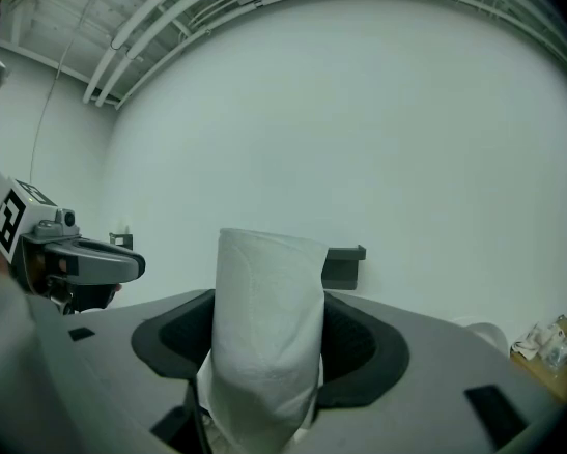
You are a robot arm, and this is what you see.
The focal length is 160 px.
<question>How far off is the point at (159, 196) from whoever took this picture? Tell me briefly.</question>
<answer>Measured from the camera, the point at (159, 196) is 62.7 centimetres away.</answer>
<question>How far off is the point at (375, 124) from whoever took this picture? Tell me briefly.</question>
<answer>Measured from the camera, the point at (375, 124) is 36.6 centimetres away.</answer>
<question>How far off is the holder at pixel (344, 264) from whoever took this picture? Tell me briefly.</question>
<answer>Measured from the camera, the holder at pixel (344, 264) is 38.1 centimetres away.</answer>
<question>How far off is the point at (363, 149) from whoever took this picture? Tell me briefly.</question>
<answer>Measured from the camera, the point at (363, 149) is 38.0 centimetres away.</answer>
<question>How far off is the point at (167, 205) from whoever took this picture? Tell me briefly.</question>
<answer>Measured from the camera, the point at (167, 205) is 60.2 centimetres away.</answer>
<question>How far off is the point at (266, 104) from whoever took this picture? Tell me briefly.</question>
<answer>Measured from the camera, the point at (266, 104) is 46.1 centimetres away.</answer>
